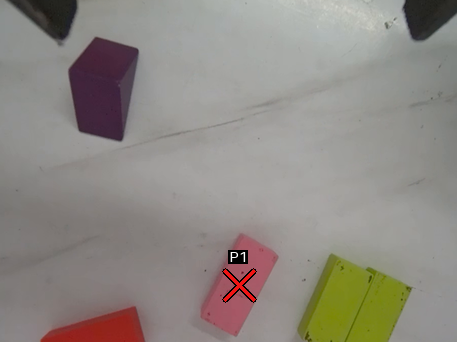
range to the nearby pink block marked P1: 23.0 centimetres
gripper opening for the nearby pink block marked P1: 3.0 centimetres
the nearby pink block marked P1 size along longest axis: 6.1 centimetres
